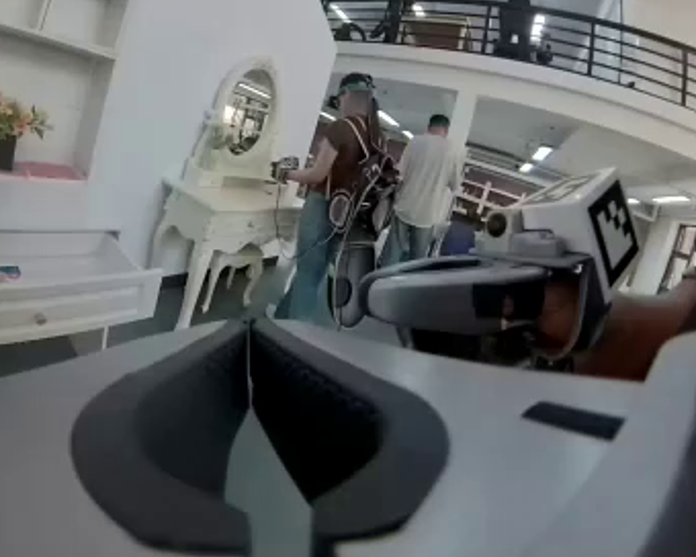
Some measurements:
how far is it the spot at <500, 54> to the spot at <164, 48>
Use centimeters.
Looks like 424.8 centimeters.
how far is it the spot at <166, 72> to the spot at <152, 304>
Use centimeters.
Looks like 113.5 centimeters.
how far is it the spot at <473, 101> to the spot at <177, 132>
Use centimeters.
Looks like 369.7 centimeters.
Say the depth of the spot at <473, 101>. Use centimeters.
Close to 355.1 centimeters.
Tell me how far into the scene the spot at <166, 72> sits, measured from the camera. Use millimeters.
The spot at <166, 72> sits about 1040 millimeters away.
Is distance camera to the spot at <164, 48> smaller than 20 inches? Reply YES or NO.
NO
